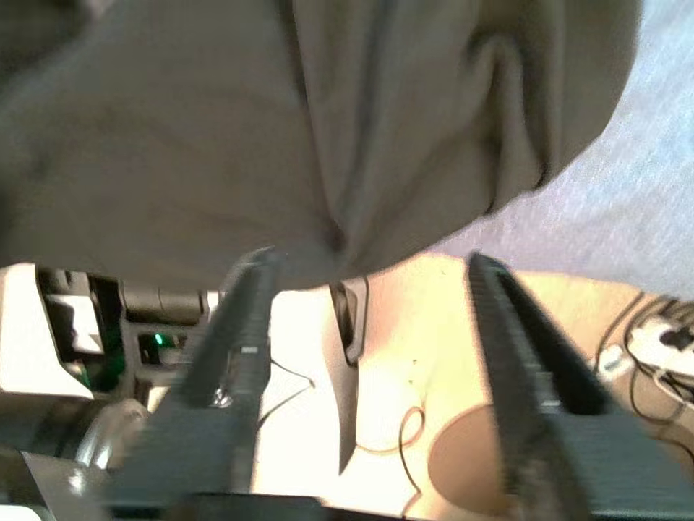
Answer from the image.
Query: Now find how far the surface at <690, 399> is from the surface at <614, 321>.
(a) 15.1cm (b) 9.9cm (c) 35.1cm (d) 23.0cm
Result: (d) 23.0cm
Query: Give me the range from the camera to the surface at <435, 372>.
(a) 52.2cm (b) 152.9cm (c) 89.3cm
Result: (c) 89.3cm
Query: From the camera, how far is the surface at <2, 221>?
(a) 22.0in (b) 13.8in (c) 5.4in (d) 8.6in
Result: (d) 8.6in
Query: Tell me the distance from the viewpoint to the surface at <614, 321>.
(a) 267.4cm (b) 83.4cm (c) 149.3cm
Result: (b) 83.4cm
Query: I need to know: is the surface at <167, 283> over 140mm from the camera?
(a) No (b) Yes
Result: (b) Yes
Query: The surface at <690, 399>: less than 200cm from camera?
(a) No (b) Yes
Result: (b) Yes
